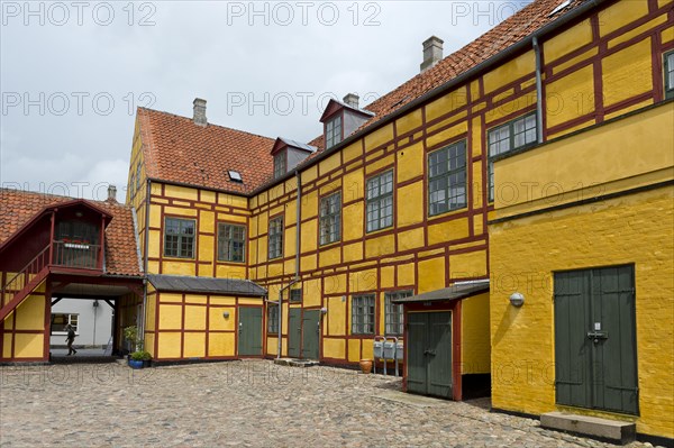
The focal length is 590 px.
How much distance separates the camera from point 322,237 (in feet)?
59.2

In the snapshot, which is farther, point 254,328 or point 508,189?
point 254,328

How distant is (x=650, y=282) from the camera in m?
7.25

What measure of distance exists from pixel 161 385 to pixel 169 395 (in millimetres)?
1974

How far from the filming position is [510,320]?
9.16 metres

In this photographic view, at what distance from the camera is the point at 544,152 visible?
8898mm

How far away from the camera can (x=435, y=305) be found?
1089 cm

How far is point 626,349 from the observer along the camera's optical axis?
24.5 ft

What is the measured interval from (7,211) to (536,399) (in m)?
17.9

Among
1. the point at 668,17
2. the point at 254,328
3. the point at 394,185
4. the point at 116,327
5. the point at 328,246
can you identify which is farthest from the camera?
the point at 116,327

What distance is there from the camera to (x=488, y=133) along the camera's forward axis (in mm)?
12117

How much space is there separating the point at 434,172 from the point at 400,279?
8.95 ft

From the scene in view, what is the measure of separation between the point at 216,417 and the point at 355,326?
7.09m

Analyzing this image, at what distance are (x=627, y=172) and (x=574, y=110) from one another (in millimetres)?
2860

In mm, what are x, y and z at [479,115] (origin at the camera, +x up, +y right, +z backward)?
(2296, 2995, -12398)

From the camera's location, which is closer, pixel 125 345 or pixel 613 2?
pixel 613 2

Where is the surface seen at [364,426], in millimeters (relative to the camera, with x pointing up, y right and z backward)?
(-2892, 394, -8414)

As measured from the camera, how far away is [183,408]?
402 inches

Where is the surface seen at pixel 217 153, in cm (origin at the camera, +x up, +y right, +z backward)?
(289, -489, -2403)

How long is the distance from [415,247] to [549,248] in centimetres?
539

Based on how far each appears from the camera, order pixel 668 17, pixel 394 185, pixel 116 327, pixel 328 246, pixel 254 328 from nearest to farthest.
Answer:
1. pixel 668 17
2. pixel 394 185
3. pixel 328 246
4. pixel 254 328
5. pixel 116 327

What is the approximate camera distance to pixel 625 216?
767cm
